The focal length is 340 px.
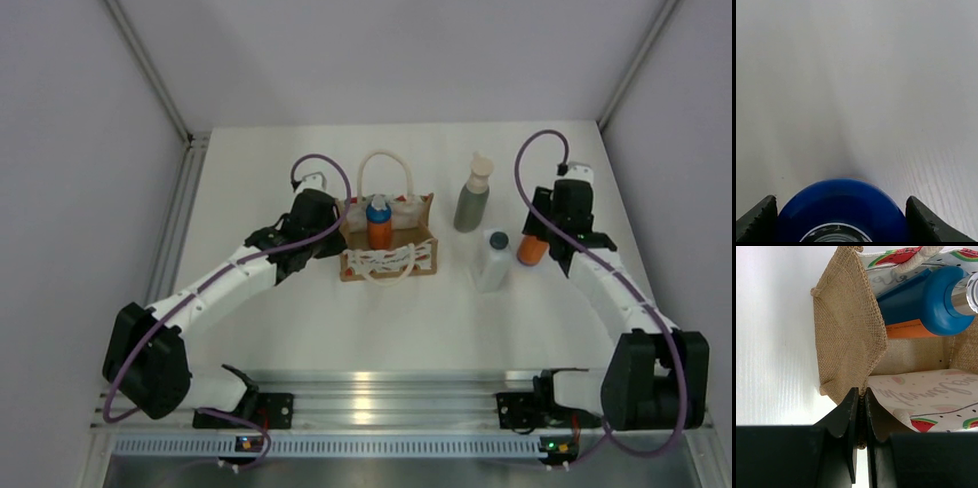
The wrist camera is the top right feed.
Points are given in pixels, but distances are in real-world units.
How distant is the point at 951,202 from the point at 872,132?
0.273 feet

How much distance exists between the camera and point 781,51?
28.1 centimetres

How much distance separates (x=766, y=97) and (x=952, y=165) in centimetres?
15.8

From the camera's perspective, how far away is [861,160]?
0.873ft

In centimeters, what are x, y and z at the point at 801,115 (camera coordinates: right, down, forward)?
(-4.5, -0.4, 27.2)

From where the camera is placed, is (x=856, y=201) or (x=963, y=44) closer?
(x=856, y=201)

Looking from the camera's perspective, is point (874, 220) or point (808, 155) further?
point (808, 155)

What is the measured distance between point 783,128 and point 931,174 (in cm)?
12.3

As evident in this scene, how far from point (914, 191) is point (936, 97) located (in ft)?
0.251

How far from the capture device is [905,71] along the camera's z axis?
27.7cm

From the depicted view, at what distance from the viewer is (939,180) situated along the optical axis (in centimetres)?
26.3

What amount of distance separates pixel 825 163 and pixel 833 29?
11.0cm

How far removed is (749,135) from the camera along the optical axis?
27.0cm

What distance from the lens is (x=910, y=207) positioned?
0.441 feet

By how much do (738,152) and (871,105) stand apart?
11.3 centimetres

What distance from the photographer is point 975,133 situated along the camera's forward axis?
26.9 cm

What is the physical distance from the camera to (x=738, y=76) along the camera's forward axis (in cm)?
27.8

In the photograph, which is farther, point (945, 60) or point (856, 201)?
point (945, 60)

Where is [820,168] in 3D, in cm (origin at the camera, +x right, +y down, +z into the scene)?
(-2.9, 3.8, 26.6)

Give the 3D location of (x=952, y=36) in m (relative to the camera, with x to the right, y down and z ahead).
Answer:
(0.077, -0.067, 0.281)

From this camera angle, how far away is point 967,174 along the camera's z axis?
0.865 feet
